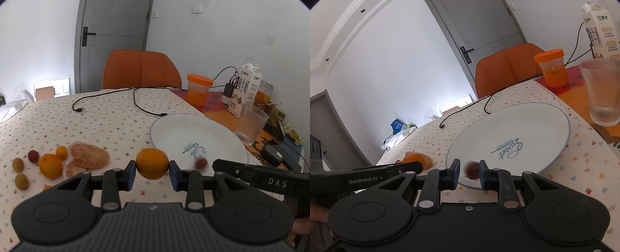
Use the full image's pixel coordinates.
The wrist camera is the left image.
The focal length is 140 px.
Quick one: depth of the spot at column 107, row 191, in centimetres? Looking through the camera, the spot at column 107, row 191 is about 7.1 centimetres away.
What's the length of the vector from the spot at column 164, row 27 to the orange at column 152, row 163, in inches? The real-world distance between the spot at column 164, row 27 and the orange at column 152, row 163 is approximately 62.4 inches.
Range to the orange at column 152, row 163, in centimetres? In this image, the depth of the orange at column 152, row 163 is roughly 13.2 centimetres.
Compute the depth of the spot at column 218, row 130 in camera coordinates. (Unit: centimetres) From the viewpoint of this photo, the spot at column 218, row 130 is 32.7 centimetres away.
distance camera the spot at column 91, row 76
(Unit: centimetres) The distance from the camera to the spot at column 91, row 76 is 151.4 centimetres.
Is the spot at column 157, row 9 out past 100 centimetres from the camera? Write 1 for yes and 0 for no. 1
